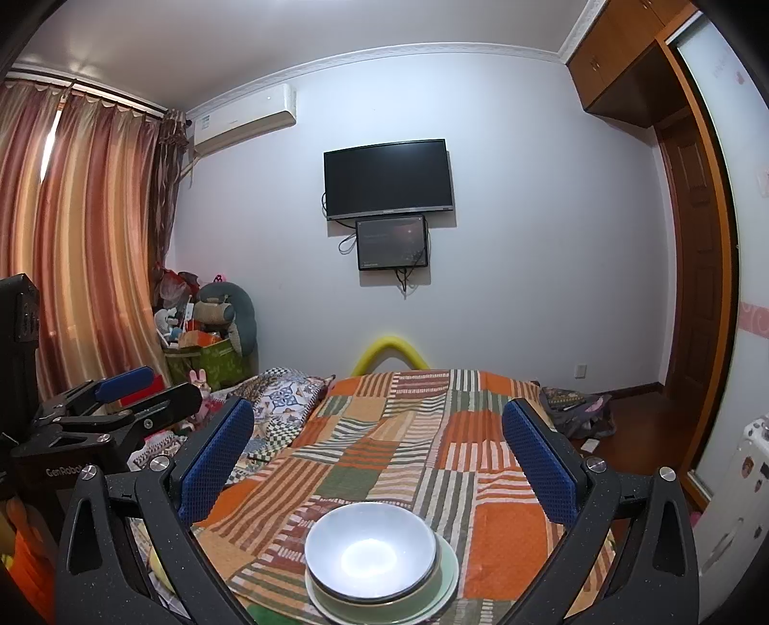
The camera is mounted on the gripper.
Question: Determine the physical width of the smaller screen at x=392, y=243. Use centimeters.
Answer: ~39.3 centimeters

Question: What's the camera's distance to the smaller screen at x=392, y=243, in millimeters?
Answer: ~1623 millimeters

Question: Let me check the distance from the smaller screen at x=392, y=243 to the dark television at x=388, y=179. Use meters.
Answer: ~0.379 meters

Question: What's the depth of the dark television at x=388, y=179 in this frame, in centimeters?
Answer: ~156.5 centimeters

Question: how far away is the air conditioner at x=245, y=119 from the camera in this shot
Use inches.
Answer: ~62.0 inches

